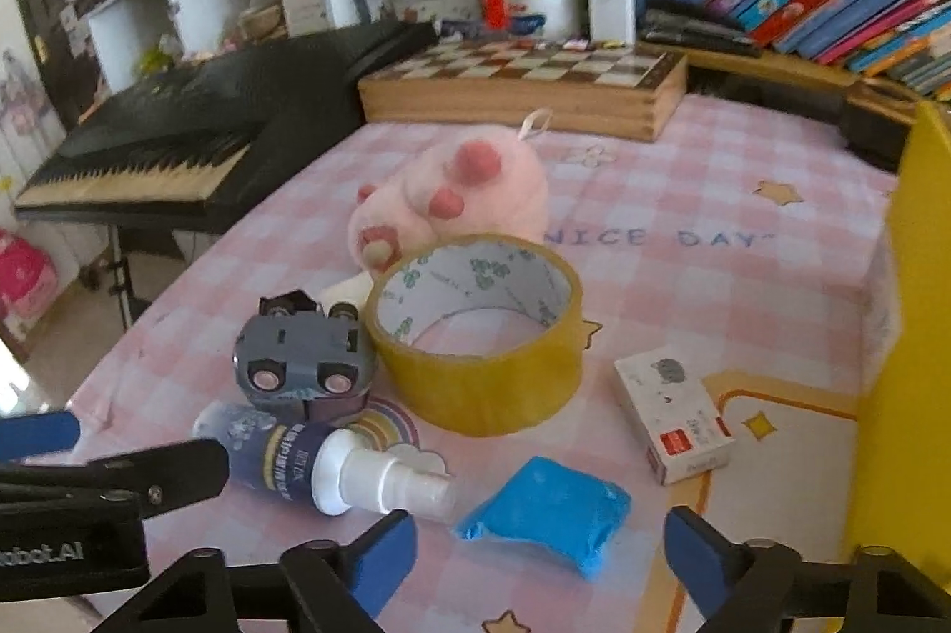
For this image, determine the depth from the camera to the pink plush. approximately 0.23 m
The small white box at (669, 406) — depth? approximately 0.20 m
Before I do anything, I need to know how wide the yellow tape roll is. approximately 0.08 m
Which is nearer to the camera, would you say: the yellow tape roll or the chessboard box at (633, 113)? the yellow tape roll
